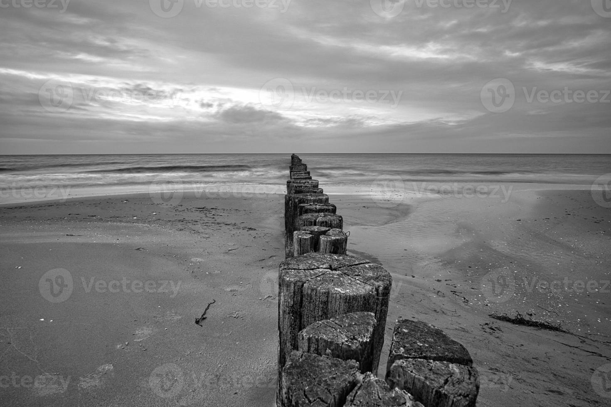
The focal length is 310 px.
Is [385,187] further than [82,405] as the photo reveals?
Yes

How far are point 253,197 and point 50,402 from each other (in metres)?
10.3

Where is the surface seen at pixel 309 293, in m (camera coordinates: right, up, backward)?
(0.02, -0.47, -1.64)

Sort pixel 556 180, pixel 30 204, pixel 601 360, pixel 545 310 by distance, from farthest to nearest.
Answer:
1. pixel 556 180
2. pixel 30 204
3. pixel 545 310
4. pixel 601 360

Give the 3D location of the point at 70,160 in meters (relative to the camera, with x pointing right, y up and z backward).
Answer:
(-40.48, 7.49, -53.69)

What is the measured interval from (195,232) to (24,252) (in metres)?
2.83

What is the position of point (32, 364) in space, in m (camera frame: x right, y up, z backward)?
(-2.40, -1.42, -2.73)

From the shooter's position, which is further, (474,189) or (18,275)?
(474,189)

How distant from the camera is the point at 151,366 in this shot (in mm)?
2762

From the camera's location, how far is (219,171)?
34062mm

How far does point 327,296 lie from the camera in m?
1.59

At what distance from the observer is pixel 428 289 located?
15.3ft

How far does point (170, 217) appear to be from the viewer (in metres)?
8.52

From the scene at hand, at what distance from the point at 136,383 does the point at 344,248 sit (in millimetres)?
2059

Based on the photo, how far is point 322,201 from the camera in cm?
396

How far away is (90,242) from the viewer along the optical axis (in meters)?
5.84

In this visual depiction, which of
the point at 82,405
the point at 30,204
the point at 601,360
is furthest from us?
the point at 30,204

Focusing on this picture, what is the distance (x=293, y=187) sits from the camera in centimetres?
488

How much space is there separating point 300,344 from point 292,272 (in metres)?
0.60

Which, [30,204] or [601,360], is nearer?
[601,360]

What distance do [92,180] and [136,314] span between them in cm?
2216

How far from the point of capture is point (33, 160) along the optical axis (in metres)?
49.6

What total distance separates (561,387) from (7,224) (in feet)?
34.1
